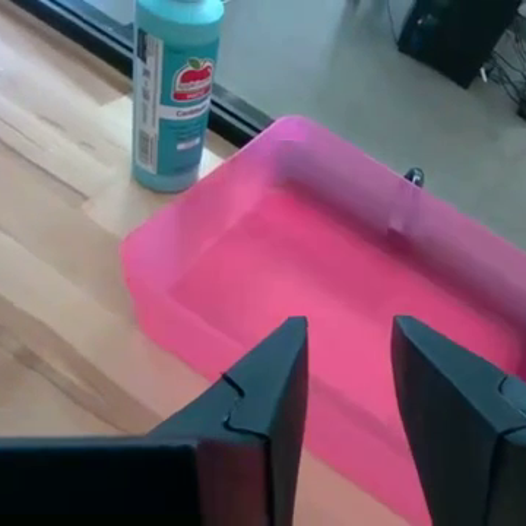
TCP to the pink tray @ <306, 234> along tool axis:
258mm.
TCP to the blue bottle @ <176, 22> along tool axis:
190mm.
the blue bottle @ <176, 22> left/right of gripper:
Left.
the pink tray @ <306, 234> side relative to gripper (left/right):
Left.
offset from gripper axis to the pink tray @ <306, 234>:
Left by 18mm, down by 58mm.
